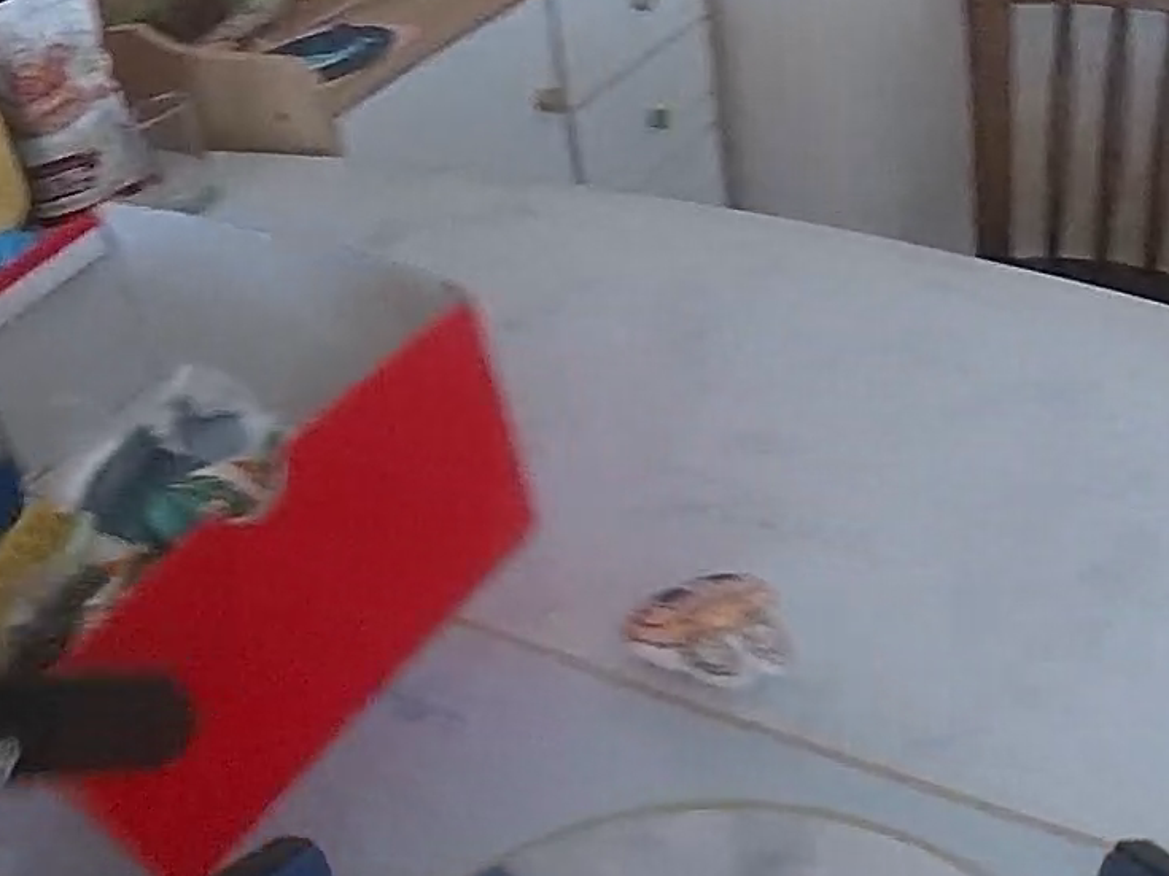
The vertical direction in the picture that takes the sideboard located at (525, 32) to the small orange-and-white packet located at (708, 620) is down.
Camera depth of the sideboard located at (525, 32) relative to the small orange-and-white packet located at (708, 620): farther.
Since the small orange-and-white packet located at (708, 620) won't move, the red box located at (318, 604) must go to the right in the image to meet it.
